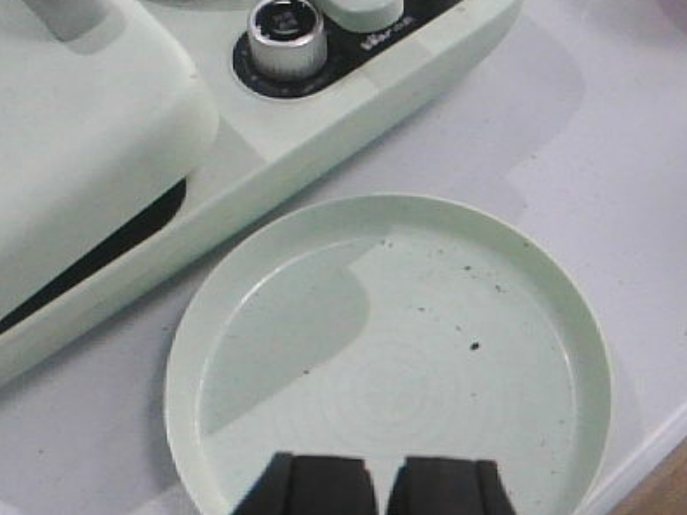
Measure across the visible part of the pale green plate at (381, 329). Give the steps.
Actual span ~ 18.5 cm
Edge pixels: (172, 351), (609, 379)
Span in the image = sqrt((609 - 172)**2 + (379 - 351)**2) = 438 px
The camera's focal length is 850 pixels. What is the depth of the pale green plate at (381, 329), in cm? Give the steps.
Distance from the camera = focal length * actual span / span in the image = 850 * 18.5 / 438 = 35.9 cm
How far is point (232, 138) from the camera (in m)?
0.363
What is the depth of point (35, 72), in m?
0.306
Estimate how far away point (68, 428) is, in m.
0.364
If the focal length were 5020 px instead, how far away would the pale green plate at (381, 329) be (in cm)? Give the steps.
Distance from the camera = focal length * actual span / span in the image = 5020 * 18.5 / 438 = 212.0 cm
